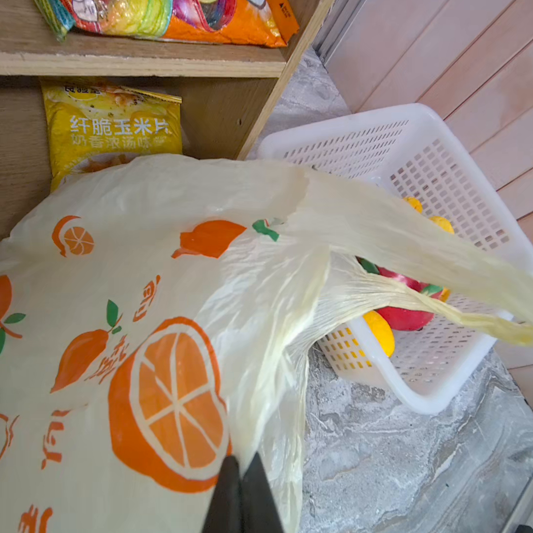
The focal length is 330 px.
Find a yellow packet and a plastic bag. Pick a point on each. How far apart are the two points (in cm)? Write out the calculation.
Yellow packet: at (107, 122), depth ~ 31.1 cm
Plastic bag: at (192, 10), depth ~ 18.1 cm
Offset in the image plane ~ 9.9 cm
Depth offset = 31.1 - 18.1 = 13.0 cm
Distance = sqrt(offset in the image plane**2 + depth offset**2) = sqrt(9.9**2 + 13.0**2) = 16.3 cm
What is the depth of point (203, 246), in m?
0.158
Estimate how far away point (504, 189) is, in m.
0.505
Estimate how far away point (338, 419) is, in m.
0.347
